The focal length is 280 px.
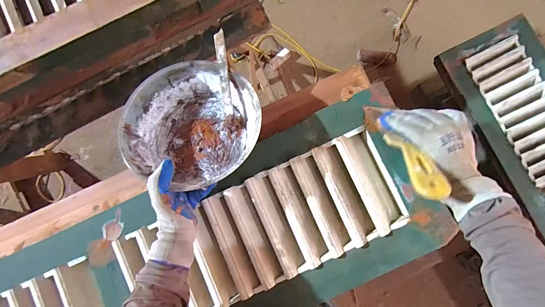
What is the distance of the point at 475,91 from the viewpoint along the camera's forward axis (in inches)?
33.61

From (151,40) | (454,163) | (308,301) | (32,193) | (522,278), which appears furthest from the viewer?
(32,193)

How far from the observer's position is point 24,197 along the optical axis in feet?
3.996

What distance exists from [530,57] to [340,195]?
84.2cm

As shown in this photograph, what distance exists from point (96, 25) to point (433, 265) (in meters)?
1.418

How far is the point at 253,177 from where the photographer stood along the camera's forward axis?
46.3 cm

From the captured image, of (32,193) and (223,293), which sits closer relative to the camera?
(223,293)

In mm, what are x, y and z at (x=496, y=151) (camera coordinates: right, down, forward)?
(688, -7, 846)

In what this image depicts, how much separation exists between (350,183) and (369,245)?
0.104m

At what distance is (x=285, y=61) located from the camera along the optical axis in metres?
1.288

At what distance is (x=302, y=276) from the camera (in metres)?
0.452

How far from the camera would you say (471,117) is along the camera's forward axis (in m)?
0.864

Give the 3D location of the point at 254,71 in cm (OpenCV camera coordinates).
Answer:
(-7.3, -33.8, 113.8)

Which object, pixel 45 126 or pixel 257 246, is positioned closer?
pixel 257 246

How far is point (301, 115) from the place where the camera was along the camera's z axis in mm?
517

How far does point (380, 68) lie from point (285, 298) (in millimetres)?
1108

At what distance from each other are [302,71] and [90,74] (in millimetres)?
934

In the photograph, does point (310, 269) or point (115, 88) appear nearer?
point (310, 269)

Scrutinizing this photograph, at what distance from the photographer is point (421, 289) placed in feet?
3.929

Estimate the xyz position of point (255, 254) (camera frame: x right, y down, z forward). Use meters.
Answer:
(-0.028, 0.166, 0.454)

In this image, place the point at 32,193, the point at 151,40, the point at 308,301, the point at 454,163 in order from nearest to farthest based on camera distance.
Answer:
the point at 454,163 → the point at 308,301 → the point at 151,40 → the point at 32,193

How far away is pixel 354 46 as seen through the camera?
1.278 metres

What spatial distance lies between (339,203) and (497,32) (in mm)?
853
